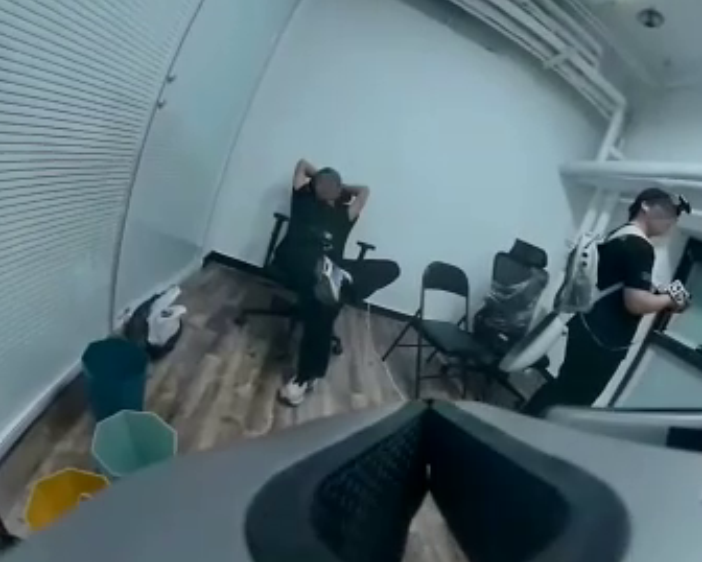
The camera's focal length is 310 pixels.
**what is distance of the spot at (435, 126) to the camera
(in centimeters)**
Roughly 227 centimeters.

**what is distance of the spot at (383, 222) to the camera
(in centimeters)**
Roughly 250 centimeters.

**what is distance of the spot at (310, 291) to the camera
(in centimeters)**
Roughly 156 centimeters.

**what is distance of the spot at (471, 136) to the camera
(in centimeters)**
Roughly 230 centimeters.

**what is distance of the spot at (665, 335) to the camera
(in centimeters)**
Roughly 170 centimeters.

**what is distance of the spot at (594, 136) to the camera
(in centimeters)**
Roughly 230 centimeters.

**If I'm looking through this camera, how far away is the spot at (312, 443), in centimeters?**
The depth is 8 centimeters.

